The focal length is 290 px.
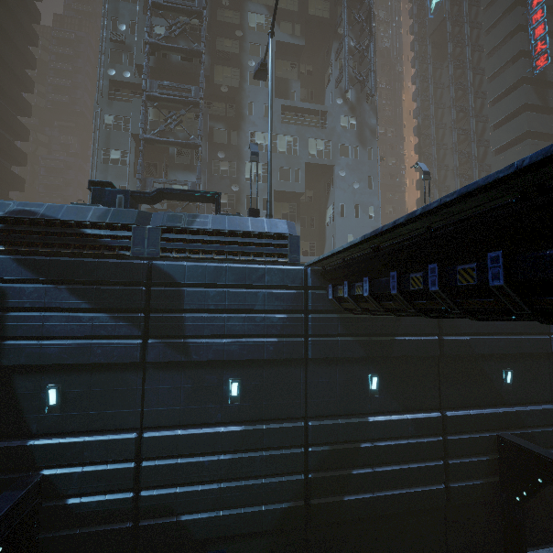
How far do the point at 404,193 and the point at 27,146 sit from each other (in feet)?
231

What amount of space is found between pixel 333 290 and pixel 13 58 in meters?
43.2

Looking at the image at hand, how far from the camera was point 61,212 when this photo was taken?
10.7m

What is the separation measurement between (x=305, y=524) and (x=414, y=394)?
665cm

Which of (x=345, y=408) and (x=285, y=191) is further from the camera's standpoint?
(x=285, y=191)

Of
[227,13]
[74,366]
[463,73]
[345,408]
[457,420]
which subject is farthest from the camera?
[463,73]

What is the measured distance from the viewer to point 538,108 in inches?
1252

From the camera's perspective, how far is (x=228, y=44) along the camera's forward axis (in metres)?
27.5

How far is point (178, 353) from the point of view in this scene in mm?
10418

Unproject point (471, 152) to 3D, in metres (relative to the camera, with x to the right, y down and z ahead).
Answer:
(24.28, -15.47, 37.14)

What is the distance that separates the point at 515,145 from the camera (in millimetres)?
32263

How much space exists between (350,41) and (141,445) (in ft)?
125

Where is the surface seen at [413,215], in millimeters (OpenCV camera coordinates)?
(2581, -1146, 5585)

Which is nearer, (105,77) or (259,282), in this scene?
(259,282)

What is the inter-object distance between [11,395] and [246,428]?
7.86m

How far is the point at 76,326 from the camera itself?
32.2 ft

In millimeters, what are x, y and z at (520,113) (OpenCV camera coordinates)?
(26463, -17717, 32402)

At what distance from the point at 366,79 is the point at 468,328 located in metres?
26.6

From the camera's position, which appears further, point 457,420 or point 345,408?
point 457,420

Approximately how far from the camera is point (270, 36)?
628 inches

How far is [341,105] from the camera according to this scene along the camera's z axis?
29.3m

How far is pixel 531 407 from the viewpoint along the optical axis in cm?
1339

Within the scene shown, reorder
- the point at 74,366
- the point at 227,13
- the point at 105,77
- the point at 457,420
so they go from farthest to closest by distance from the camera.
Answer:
1. the point at 227,13
2. the point at 105,77
3. the point at 457,420
4. the point at 74,366
